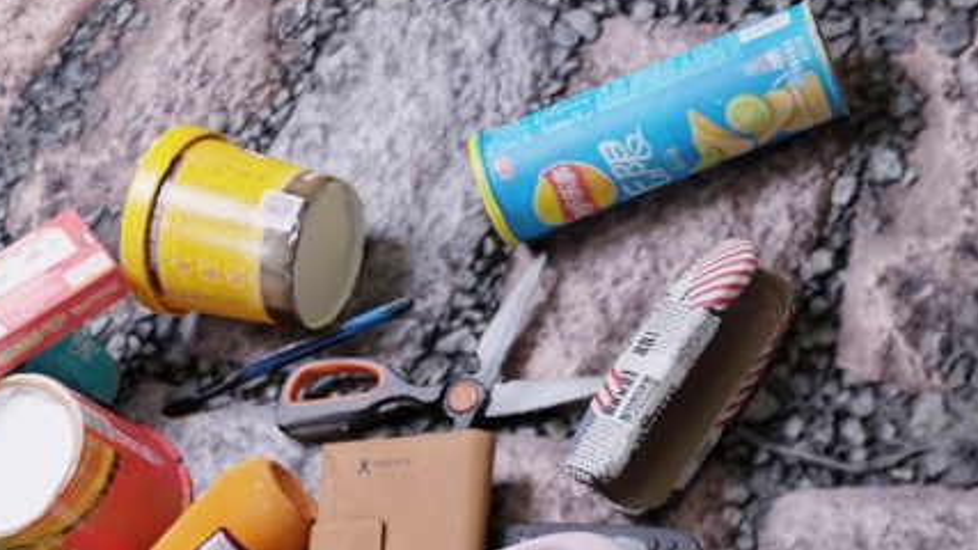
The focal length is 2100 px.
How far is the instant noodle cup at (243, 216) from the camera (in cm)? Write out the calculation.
Edges: (120, 228), (365, 228)
Actual size across the line of sight ≈ 15.1 cm
Size in pixels = 365 - 120 = 245 px
Depth = focal length × actual size / size in pixels = 2100 × 15.1 / 245 = 129.4 cm
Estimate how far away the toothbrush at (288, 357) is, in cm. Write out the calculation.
Edges: (163, 414), (410, 300)
Actual size across the line of sight ≈ 16.7 cm
Size in pixels = √((410 - 163)² + (414 - 300)²) = 272 px
Depth = focal length × actual size / size in pixels = 2100 × 16.7 / 272 = 128.9 cm
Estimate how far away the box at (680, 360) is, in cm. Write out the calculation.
Edges: (755, 248), (588, 487)
Actual size across the line of sight ≈ 16.0 cm
Size in pixels = √((755 - 588)² + (487 - 248)²) = 292 px
Depth = focal length × actual size / size in pixels = 2100 × 16.0 / 292 = 115.1 cm
